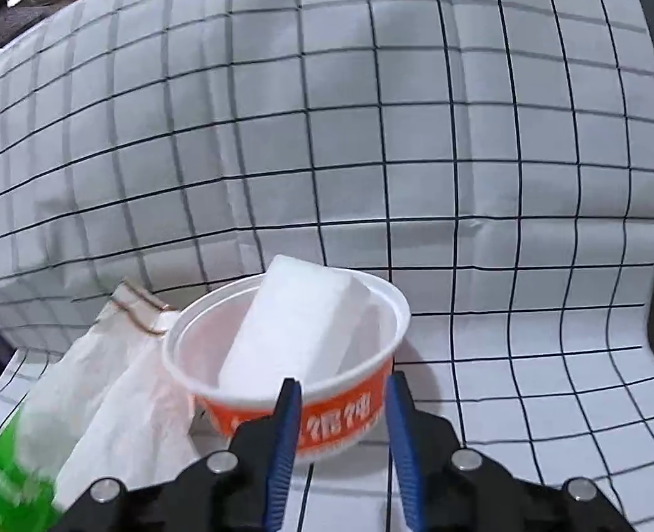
Please determine whether point (x=649, y=330) is closer to the camera than point (x=103, y=132).
Answer:
No.
Which is the more faraway one, point (x=538, y=412) or point (x=546, y=463)?
Answer:
point (x=538, y=412)
Which of point (x=187, y=265) and point (x=413, y=160) is at the front, depth-wise?
Answer:
point (x=413, y=160)
Estimate the camera's range to point (x=628, y=253). I need it in centimetres.
Answer:
23.1
Between point (x=538, y=412) and point (x=628, y=253), what's the distance (centimetres)?
Answer:
14.2
How far is point (x=413, y=160) from point (x=546, y=463) (centimetres)?
Answer:
21.0
